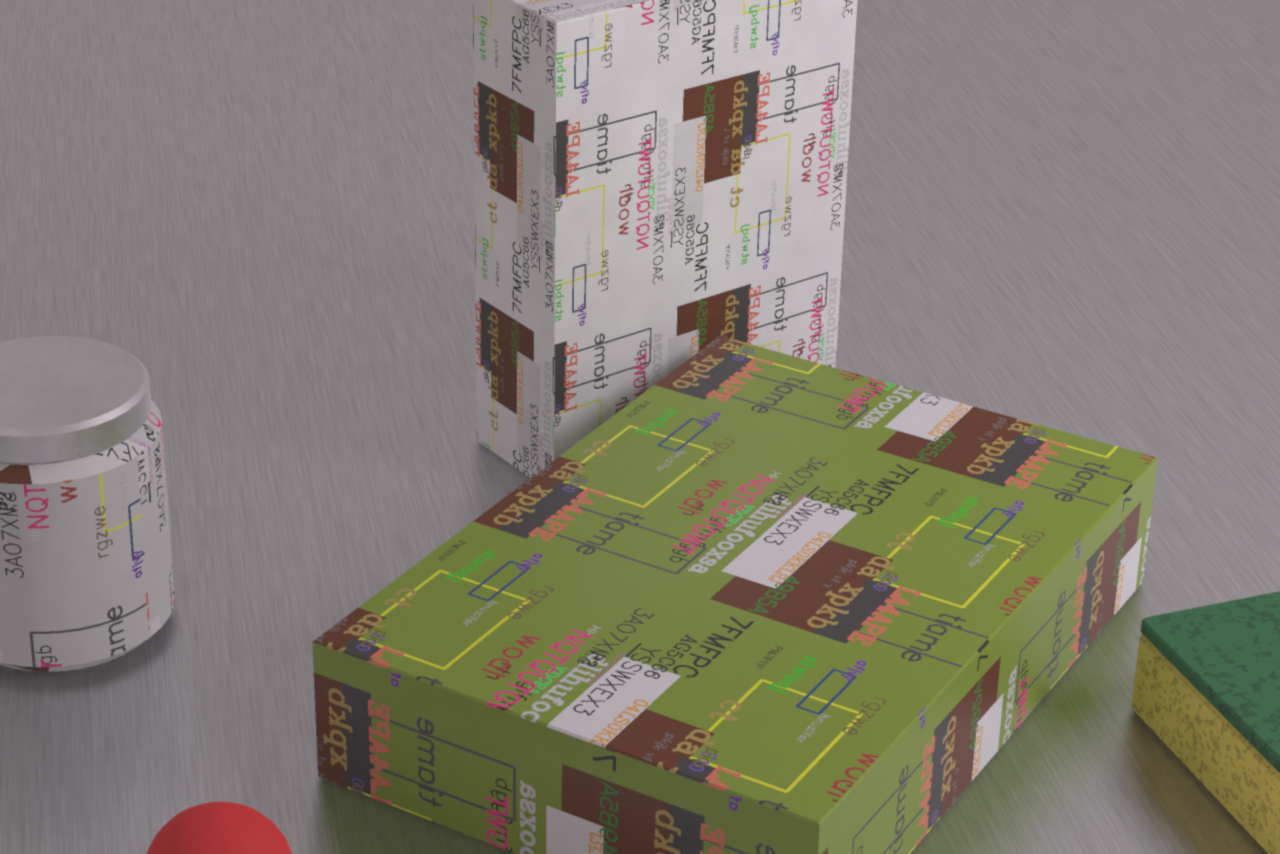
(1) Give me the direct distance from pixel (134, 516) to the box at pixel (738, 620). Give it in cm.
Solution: 23.4
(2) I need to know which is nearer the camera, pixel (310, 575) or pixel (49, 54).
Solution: pixel (310, 575)
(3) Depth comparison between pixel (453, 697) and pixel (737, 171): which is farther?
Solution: pixel (737, 171)
